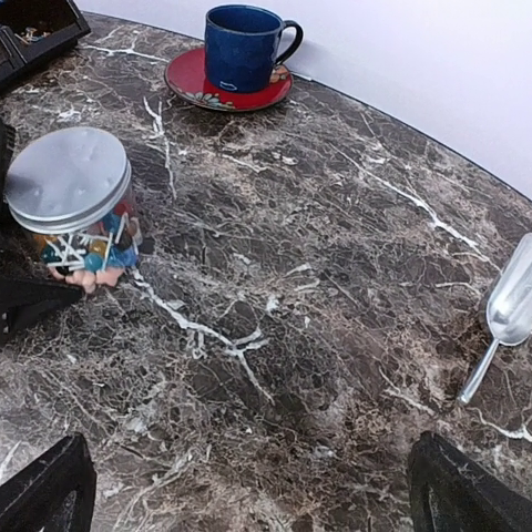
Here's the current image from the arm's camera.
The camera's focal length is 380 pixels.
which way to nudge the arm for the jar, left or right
left

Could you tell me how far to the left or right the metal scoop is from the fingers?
0.239 m right

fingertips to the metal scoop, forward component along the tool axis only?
0.179 m

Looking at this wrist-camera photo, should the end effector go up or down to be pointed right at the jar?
up

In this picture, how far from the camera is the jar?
0.223 m

